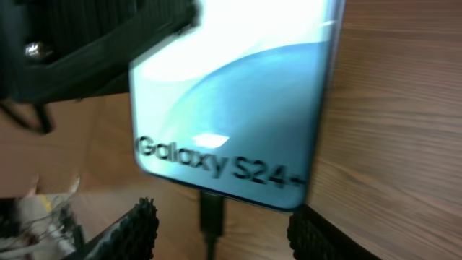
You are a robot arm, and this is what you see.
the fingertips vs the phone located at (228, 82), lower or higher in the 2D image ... lower
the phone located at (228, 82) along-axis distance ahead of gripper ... 0.3 in
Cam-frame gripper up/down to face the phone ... up
